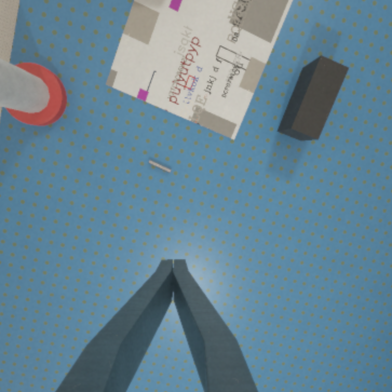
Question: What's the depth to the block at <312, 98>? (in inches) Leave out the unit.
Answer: 15.5

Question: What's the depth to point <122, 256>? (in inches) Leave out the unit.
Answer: 18.9

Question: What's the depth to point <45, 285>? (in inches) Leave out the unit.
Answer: 18.9

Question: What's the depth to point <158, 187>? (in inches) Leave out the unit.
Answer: 18.2

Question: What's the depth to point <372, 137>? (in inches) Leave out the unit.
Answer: 18.5

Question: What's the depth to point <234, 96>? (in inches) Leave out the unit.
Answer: 17.4

